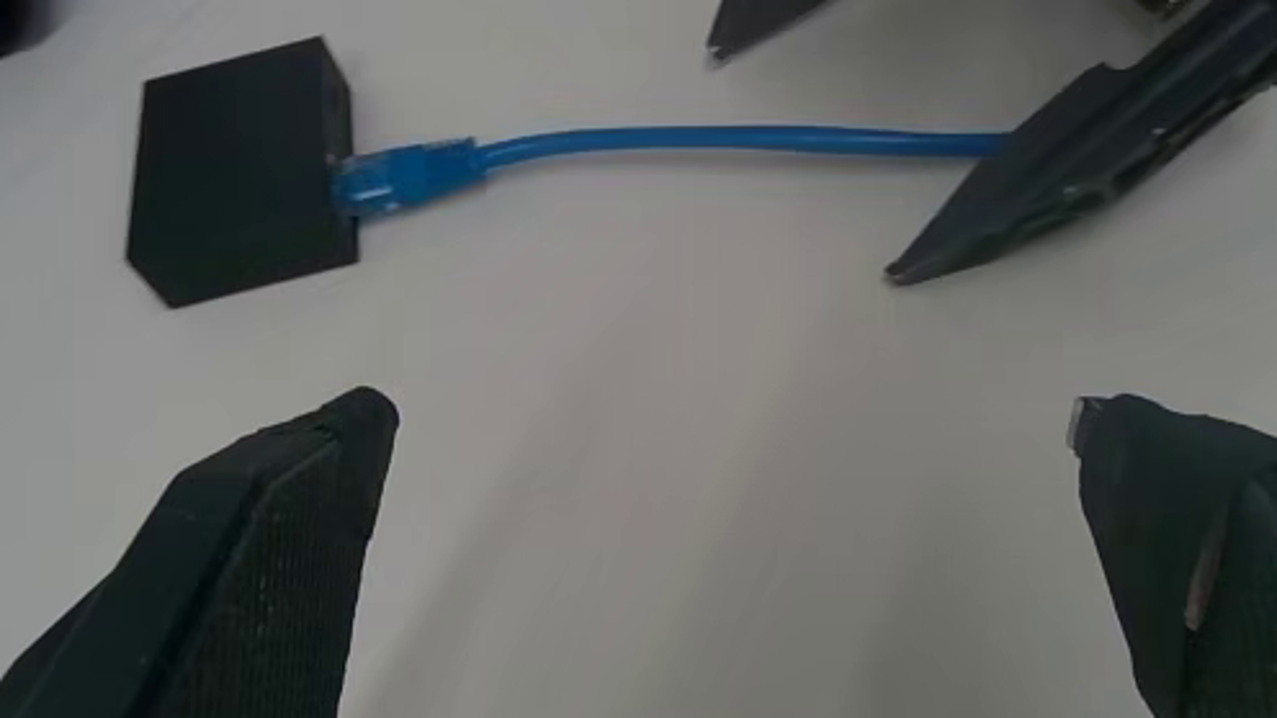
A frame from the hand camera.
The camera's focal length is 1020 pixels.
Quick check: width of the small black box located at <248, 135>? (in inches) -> Something like 2.0 inches.
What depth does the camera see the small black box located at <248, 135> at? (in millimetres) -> Looks like 230 millimetres.
